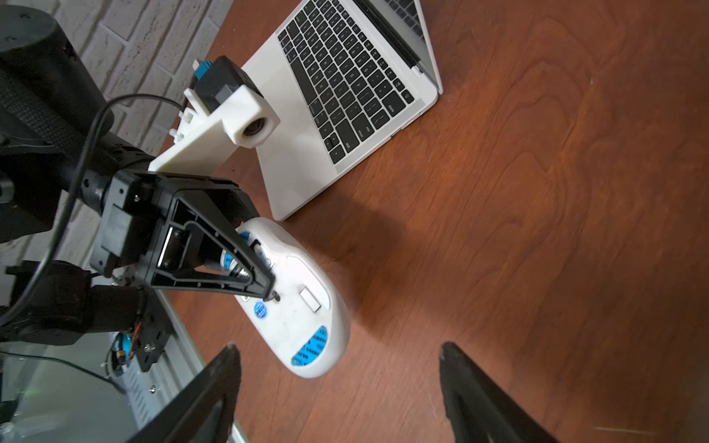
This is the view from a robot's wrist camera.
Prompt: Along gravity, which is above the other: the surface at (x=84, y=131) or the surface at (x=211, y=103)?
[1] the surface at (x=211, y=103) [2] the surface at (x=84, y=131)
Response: 2

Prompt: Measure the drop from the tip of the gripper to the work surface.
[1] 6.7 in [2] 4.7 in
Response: 2

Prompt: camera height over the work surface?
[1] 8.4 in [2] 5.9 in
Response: 1

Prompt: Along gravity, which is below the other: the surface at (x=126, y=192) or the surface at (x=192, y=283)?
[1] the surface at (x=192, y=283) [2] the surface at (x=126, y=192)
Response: 1

